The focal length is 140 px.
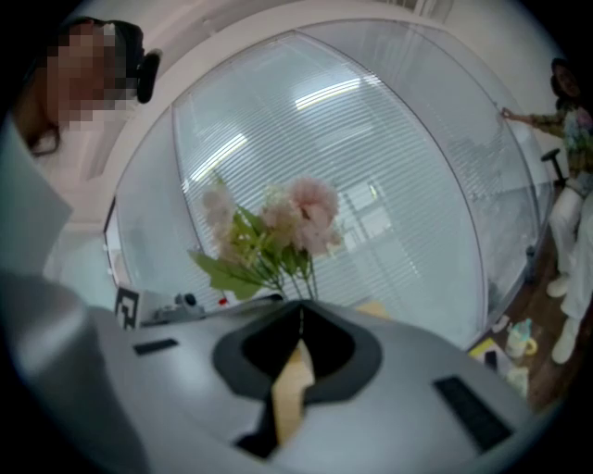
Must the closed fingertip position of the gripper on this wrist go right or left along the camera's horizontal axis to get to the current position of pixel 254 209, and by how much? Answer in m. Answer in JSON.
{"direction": "left", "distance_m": 0.156}

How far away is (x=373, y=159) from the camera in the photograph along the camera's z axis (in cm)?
42.1

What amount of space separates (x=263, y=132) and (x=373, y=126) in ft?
1.420

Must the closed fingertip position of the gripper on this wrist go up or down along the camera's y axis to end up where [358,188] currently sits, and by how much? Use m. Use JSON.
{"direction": "up", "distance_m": 0.209}

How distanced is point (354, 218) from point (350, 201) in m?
0.060

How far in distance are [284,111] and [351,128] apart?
0.282 meters

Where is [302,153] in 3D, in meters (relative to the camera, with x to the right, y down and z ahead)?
(0.015, -0.295, 0.464)

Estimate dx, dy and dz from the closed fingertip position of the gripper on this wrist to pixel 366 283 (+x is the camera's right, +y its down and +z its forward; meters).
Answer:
(0.243, 0.118, 0.336)

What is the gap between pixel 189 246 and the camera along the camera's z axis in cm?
55.5

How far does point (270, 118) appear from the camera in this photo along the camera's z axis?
0.480m

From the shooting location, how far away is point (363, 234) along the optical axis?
440 millimetres

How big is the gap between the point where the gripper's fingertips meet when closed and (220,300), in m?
0.477

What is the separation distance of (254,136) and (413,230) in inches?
27.89

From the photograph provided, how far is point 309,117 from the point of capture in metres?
0.453

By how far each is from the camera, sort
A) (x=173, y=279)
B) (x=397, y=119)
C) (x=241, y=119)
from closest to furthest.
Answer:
(x=397, y=119) → (x=241, y=119) → (x=173, y=279)

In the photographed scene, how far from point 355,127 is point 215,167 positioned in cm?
59.4

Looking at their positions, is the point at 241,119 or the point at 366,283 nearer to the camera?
the point at 366,283

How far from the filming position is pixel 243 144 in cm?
50.2

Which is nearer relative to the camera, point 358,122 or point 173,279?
point 358,122

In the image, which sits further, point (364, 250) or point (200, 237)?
point (200, 237)

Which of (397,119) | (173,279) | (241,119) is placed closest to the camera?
(397,119)

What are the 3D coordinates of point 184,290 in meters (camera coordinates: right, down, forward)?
(-0.584, 0.286, 0.574)

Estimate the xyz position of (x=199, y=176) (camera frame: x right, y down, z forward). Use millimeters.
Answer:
(-458, -271, 542)

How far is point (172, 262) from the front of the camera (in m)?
0.584

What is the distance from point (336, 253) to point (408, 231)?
0.264 metres

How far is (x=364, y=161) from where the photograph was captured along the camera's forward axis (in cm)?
42.8

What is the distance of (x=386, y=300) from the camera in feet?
1.405
